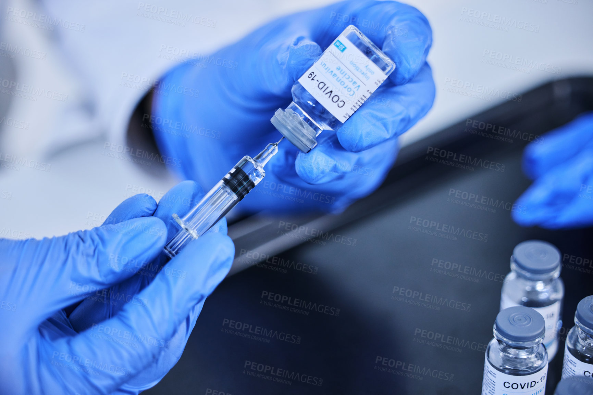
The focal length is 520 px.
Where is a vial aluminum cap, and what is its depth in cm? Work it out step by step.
Location: (520, 324)
Edge pixels: (495, 321), (545, 327)
Size in pixels = √((545 − 495)² + (327 − 321)²) = 50 px
Actual size ≈ 1.8 cm
Depth = focal length × actual size / size in pixels = 520 × 1.8 / 50 = 18.7 cm
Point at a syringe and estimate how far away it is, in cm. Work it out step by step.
Location: (221, 199)
Edge pixels: (165, 252), (283, 137)
Size in pixels = √((283 − 165)² + (252 − 137)²) = 165 px
Actual size ≈ 7.3 cm
Depth = focal length × actual size / size in pixels = 520 × 7.3 / 165 = 23.0 cm
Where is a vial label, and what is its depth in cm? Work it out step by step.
Location: (342, 78)
Edge pixels: (321, 102), (363, 54)
Size in pixels = √((363 − 321)² + (102 − 54)²) = 64 px
Actual size ≈ 2.7 cm
Depth = focal length × actual size / size in pixels = 520 × 2.7 / 64 = 21.9 cm
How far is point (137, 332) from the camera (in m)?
0.203
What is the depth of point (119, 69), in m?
0.328
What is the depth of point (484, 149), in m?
0.323
